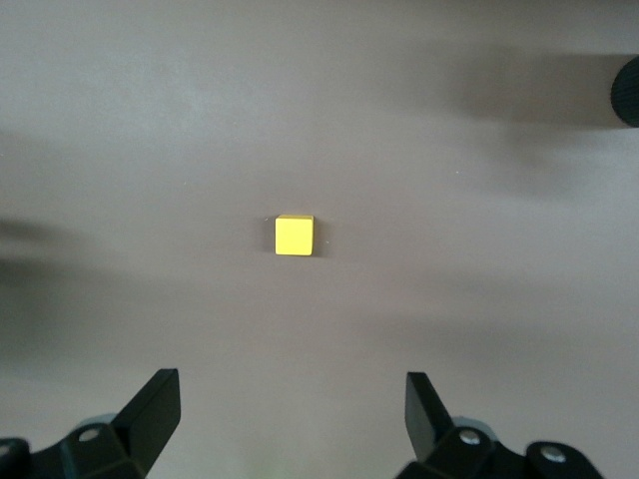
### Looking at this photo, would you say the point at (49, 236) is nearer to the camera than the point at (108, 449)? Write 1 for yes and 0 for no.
0

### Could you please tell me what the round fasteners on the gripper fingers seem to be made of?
They seem to be made of metal.

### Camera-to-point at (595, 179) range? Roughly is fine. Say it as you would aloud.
Twenty-one inches.

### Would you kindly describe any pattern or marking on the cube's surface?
Plain, with no visible markings

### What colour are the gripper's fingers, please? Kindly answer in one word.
Black

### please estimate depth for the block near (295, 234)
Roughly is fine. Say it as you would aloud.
Twenty-one inches.

